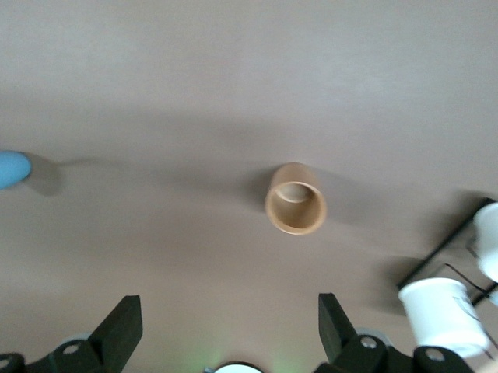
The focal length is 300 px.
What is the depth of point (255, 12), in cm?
46.5
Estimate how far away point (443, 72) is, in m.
0.46
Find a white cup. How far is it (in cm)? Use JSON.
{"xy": [442, 315], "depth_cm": 42.3}
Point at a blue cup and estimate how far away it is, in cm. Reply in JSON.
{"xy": [12, 169], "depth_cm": 55.0}
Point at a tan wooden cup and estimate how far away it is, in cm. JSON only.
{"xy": [295, 199], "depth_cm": 53.6}
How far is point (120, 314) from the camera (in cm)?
12.7
